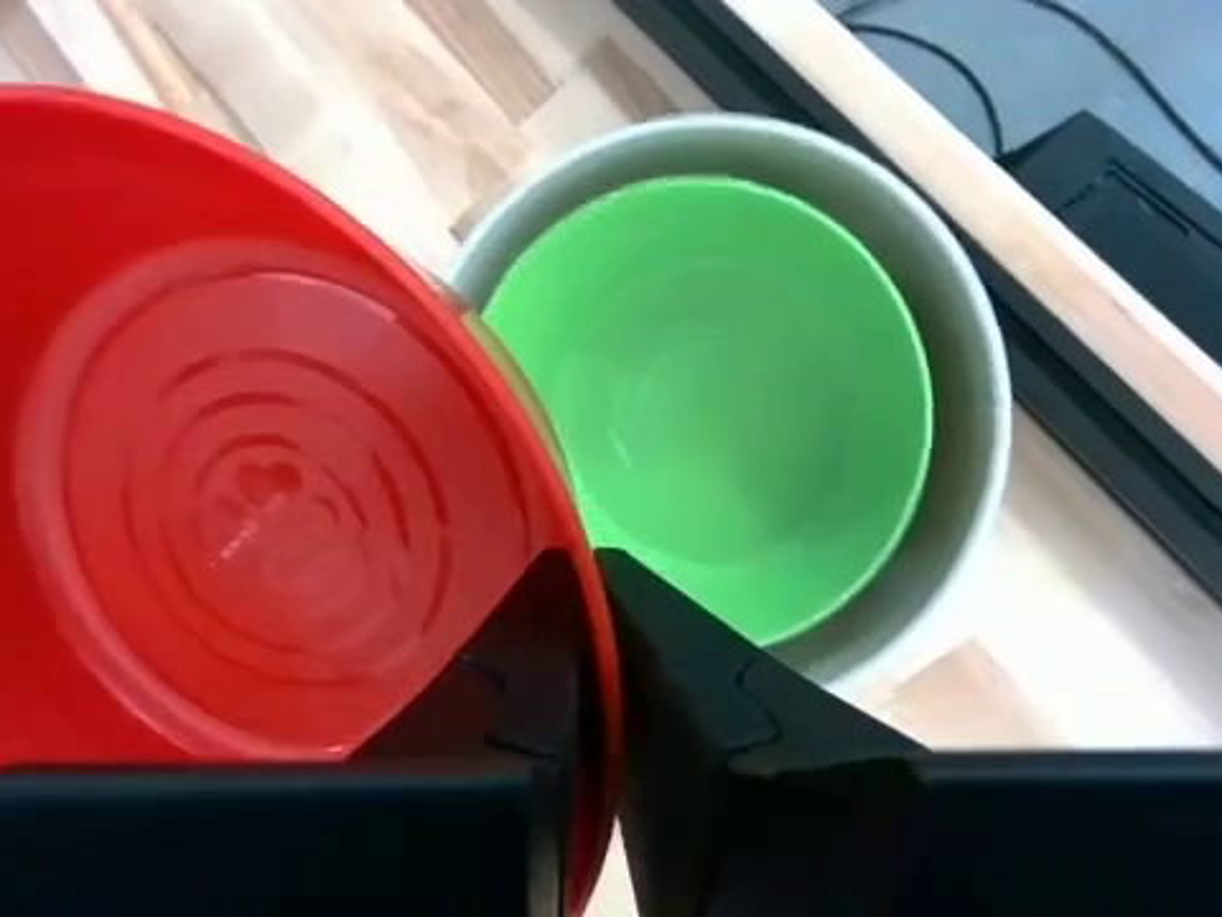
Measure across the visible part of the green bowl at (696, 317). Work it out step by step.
True size ≈ 11.5 cm
Edge pixels: (634, 187), (837, 606)
Size in the image = √((837 − 634)² + (606 − 187)²) = 466 px
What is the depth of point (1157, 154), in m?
0.921
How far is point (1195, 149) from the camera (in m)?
0.908
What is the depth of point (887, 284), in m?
0.189
